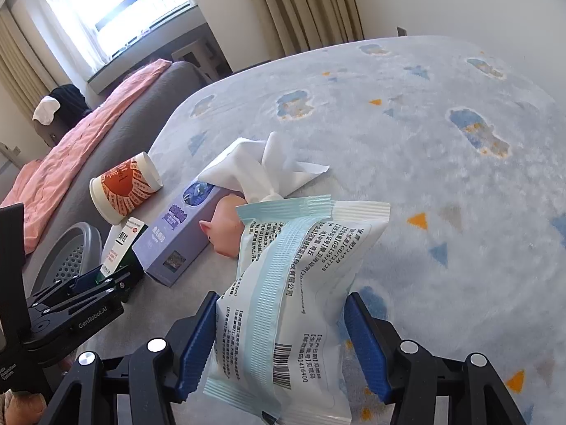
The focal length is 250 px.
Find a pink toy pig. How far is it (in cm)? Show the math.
Location: (224, 229)
Edge pixels: (216, 252), (227, 195)
Apparent span = √((227 − 216)² + (252 − 195)²) = 58 px
Real span ≈ 4.4 cm
Distance = focal length × real span / apparent span = 250 × 4.4 / 58 = 19.0 cm
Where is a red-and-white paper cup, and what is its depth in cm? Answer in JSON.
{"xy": [119, 190], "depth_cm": 24.8}
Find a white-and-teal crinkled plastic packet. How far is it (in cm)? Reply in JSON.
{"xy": [277, 359], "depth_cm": 8.6}
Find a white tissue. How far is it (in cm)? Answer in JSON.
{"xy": [258, 169], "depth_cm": 18.3}
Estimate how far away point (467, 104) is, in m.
0.211
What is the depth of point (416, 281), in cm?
14.0
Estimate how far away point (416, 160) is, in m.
0.191
